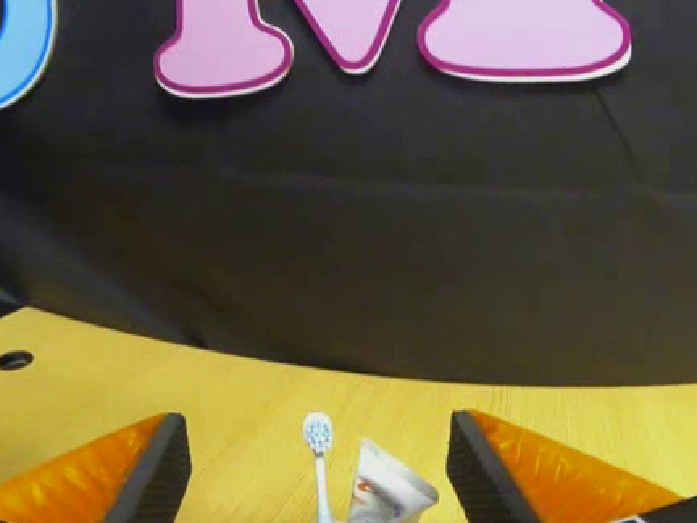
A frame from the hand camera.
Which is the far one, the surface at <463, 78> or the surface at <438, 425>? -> surface at <438, 425>
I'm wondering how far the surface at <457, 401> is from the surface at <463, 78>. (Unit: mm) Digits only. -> 335
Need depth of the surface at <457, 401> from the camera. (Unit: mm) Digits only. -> 487
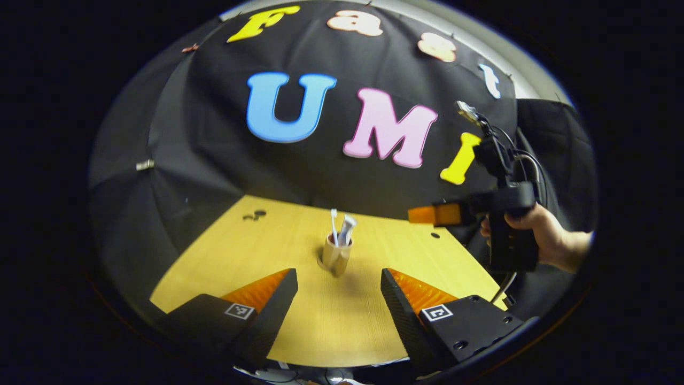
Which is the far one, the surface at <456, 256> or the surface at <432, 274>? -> surface at <456, 256>
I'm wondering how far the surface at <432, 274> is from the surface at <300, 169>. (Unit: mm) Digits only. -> 678
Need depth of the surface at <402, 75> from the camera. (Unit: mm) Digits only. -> 486
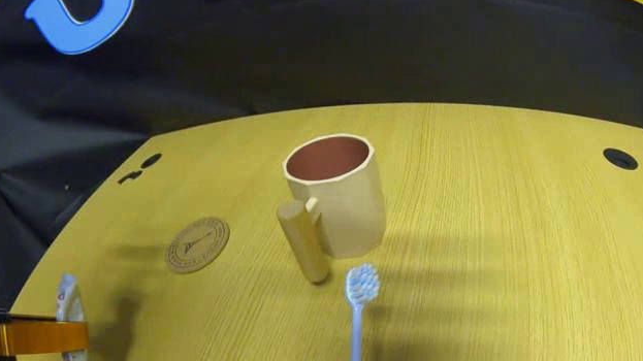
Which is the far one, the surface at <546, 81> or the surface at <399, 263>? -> surface at <546, 81>
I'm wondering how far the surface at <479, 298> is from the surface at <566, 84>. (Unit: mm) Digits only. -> 438
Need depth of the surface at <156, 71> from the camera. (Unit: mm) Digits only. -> 599
